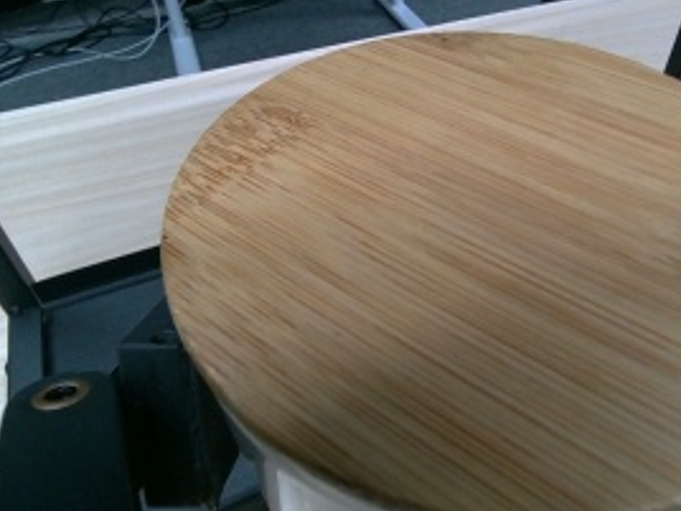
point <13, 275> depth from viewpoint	0.186 m
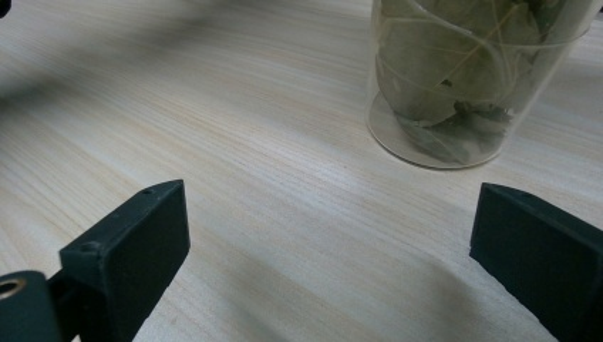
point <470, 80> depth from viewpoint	0.096 m
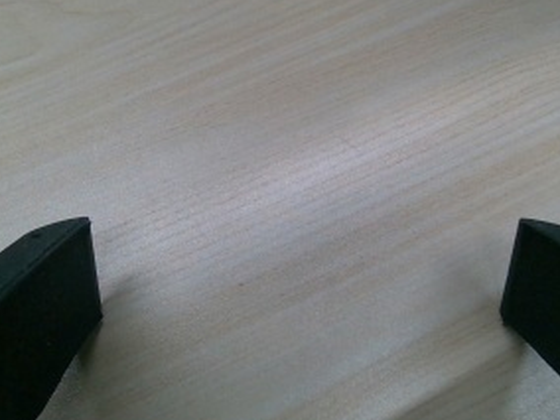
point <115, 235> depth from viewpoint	0.107 m
